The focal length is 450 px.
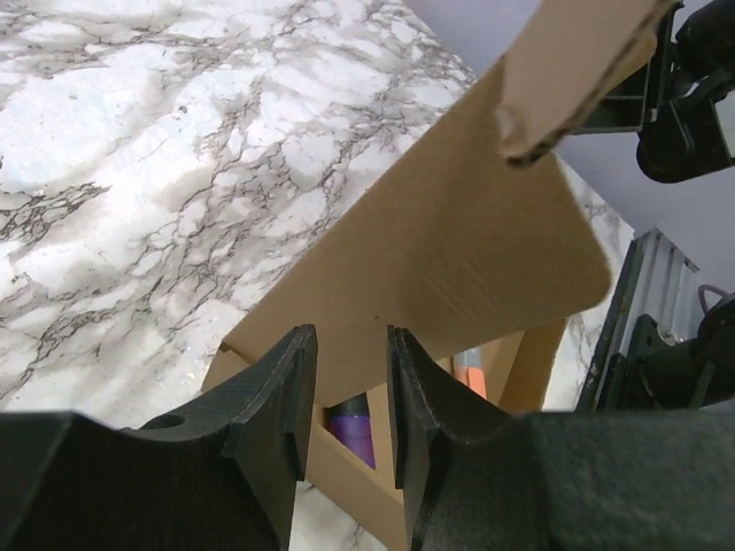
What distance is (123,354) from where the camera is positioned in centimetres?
25.1

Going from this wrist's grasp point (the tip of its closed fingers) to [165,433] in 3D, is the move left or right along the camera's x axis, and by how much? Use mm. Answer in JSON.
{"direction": "left", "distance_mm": 22}

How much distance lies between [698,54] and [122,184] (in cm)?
45.7

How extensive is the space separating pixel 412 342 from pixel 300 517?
0.587 feet

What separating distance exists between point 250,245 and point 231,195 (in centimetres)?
4.5

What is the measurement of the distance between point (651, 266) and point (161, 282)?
0.626 metres

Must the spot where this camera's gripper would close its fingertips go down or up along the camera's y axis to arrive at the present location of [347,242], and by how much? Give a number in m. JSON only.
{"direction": "up", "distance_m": 0.032}

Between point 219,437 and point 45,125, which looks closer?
point 219,437

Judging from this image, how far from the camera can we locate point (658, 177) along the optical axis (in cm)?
39.8

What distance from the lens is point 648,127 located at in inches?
15.03

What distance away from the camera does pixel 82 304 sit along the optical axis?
253 mm

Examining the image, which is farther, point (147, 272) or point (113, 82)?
point (113, 82)

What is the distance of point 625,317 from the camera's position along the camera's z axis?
52.5 cm

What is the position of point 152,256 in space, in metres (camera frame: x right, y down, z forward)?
(-0.141, -0.016, 0.287)

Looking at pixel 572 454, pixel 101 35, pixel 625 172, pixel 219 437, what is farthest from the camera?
pixel 625 172

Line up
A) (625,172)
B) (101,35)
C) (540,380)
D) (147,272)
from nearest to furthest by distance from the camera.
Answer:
(147,272) → (540,380) → (101,35) → (625,172)

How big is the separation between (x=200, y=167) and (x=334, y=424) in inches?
8.43

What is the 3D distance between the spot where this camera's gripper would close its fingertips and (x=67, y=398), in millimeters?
173

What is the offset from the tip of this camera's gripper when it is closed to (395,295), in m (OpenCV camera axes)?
(0.015, -0.014, 0.001)

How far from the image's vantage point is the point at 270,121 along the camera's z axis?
0.402 m

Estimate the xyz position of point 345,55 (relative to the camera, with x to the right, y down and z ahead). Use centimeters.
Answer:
(-3.1, -26.1, 51.8)

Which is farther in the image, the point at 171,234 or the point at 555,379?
the point at 555,379

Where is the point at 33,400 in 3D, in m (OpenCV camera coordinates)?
(-0.168, 0.059, 0.221)

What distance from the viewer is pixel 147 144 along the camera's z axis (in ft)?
1.076

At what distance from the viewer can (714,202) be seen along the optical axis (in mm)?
619

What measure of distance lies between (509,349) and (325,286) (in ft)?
0.888

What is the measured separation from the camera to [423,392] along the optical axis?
91mm
